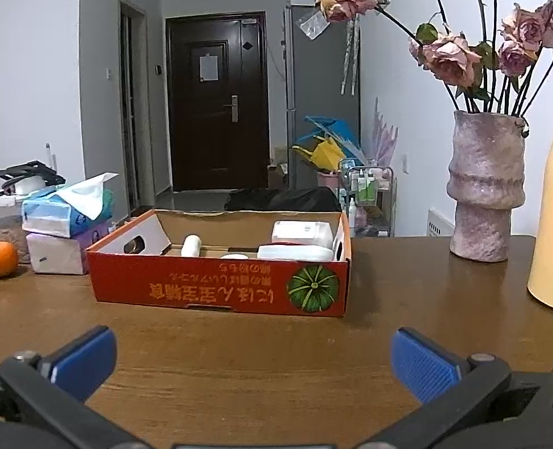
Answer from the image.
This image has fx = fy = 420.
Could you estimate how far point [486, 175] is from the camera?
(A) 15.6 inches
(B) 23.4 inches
B
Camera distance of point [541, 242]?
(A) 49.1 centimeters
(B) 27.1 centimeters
A
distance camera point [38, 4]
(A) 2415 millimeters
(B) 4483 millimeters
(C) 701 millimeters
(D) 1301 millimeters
A
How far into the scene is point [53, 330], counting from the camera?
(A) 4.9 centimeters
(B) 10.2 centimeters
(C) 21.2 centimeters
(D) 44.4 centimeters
D
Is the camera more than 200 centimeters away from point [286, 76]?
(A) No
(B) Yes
B
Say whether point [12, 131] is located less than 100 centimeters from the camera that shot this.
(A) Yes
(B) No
B
